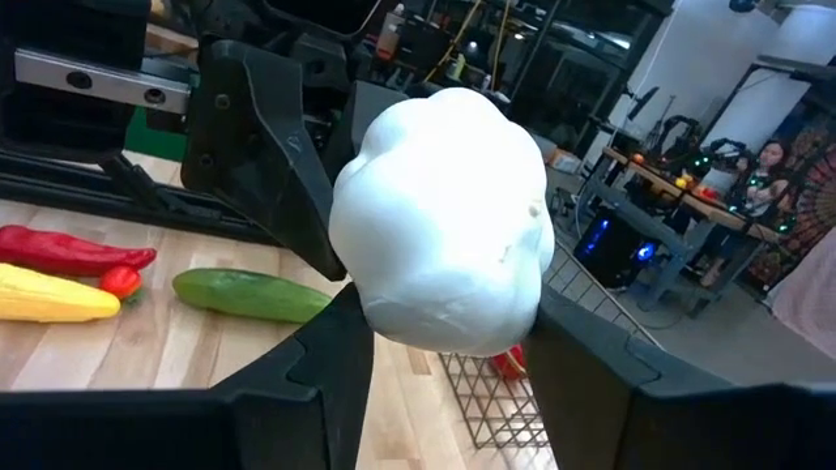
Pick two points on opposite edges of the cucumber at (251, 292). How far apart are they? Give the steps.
Real size ≈ 4.4 cm
Opposite edges: (248, 317), (254, 273)
Size in the image = √((254 - 248)² + (317 - 273)²) = 44 px
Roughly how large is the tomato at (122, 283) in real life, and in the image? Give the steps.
Real size ≈ 2.9 cm
Opposite edges: (109, 270), (132, 293)
Size in the image = √((132 - 109)² + (293 - 270)²) = 33 px
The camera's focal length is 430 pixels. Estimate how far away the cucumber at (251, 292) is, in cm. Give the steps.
Distance from the camera = focal length · real size / size in the image = 430 · 4.4 / 44 = 43.0 cm
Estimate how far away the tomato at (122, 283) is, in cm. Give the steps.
Distance from the camera = focal length · real size / size in the image = 430 · 2.9 / 33 = 37.8 cm
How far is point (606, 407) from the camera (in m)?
0.066
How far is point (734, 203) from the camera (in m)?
3.040
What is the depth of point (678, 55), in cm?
457.7
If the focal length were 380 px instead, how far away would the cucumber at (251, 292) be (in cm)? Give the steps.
Distance from the camera = focal length · real size / size in the image = 380 · 4.4 / 44 = 38.0 cm
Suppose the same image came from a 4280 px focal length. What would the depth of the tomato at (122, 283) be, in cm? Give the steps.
Distance from the camera = focal length · real size / size in the image = 4280 · 2.9 / 33 = 376.1 cm
